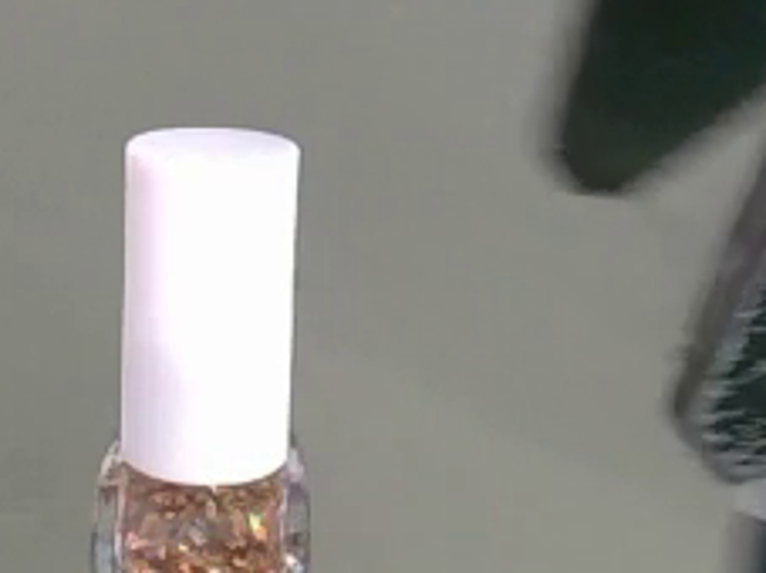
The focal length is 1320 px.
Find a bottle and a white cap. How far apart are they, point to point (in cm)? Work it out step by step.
Bottle: pixel (200, 527), depth ≈ 11.8 cm
White cap: pixel (210, 197), depth ≈ 11.0 cm
Offset in the image plane ≈ 2.8 cm
Depth offset = 11.8 - 11.0 = 0.8 cm
Straight-line distance = √(offset in the image plane² + depth offset²) = √(2.8² + 0.8²) = 2.9 cm
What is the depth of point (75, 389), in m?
0.361
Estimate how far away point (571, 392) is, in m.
0.401
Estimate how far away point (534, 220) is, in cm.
42.5
